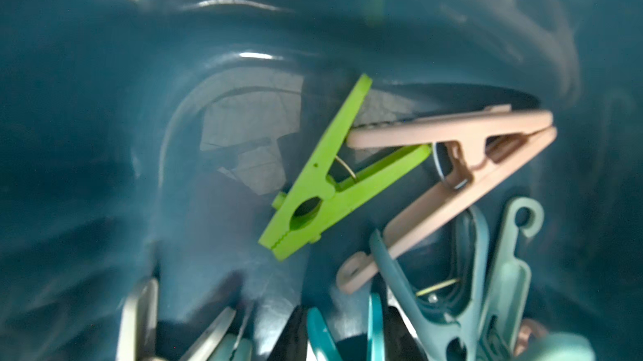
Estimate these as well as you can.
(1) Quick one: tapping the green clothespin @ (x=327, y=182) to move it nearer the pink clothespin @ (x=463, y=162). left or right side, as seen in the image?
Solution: Left.
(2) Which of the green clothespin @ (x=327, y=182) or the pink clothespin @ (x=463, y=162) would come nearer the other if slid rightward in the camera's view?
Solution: The green clothespin.
